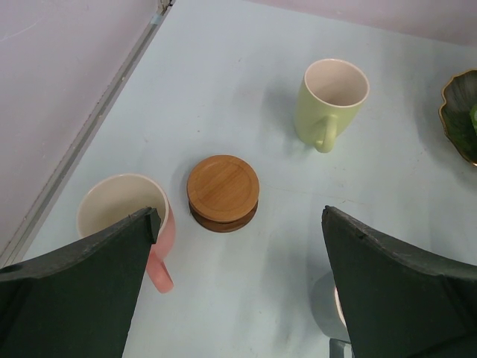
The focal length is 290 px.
If the gripper's shell got scuffed by the yellow-green mug, which side, left or right in the camera's view, would the scuff most likely be on?
A: right
B: left
A: right

Scanning the gripper right-to-left across the camera view, does it line up with the yellow-green mug before or after crossing where it is now?
A: before
B: after
A: before

